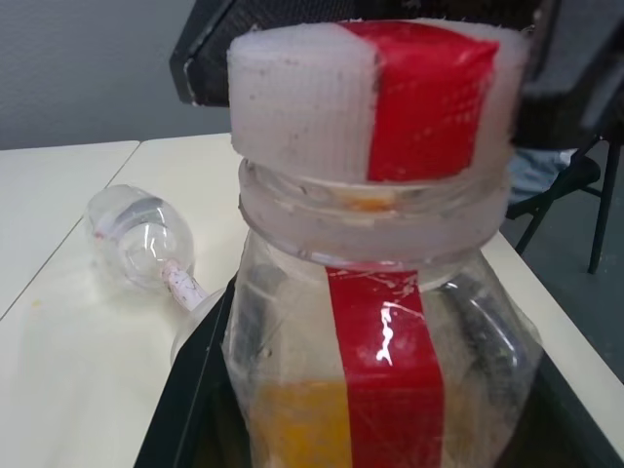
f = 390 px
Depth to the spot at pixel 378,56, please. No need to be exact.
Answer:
6 cm
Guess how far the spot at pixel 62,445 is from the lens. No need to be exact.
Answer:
20 cm
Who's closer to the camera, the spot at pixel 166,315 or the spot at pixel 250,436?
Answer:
the spot at pixel 250,436
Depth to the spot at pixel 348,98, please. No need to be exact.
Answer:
6 cm
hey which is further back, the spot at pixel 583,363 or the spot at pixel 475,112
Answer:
the spot at pixel 583,363
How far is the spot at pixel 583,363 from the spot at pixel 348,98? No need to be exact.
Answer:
26 cm
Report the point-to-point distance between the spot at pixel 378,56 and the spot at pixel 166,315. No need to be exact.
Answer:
26 cm
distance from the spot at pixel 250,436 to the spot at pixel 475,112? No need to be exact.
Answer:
7 cm
